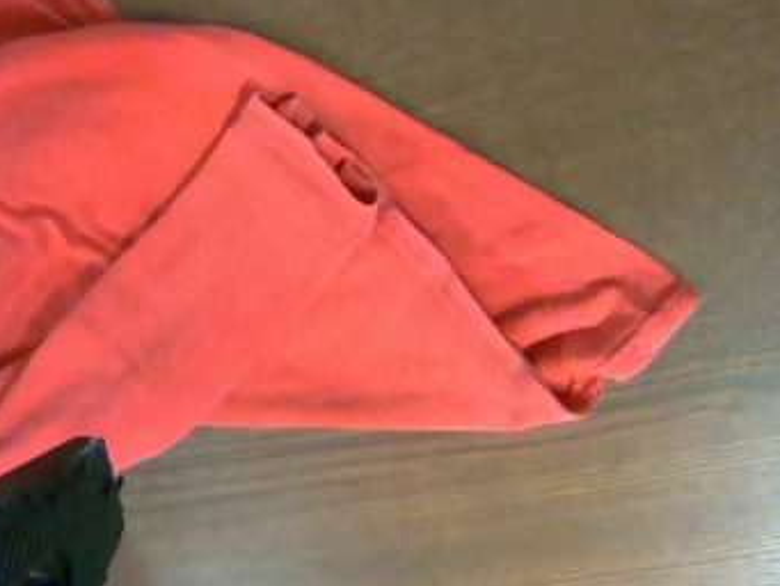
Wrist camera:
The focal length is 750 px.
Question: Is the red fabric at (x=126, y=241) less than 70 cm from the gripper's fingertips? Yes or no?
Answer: yes

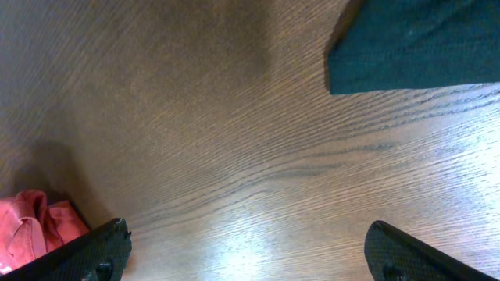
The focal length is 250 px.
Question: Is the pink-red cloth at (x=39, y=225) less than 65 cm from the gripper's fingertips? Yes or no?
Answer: yes

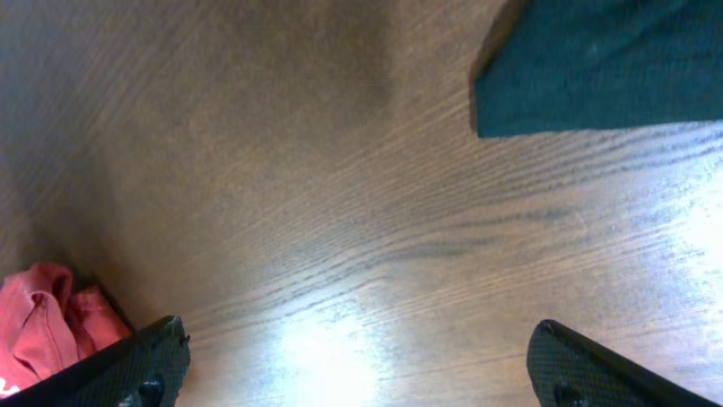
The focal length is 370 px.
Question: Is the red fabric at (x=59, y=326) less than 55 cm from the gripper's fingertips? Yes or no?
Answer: yes

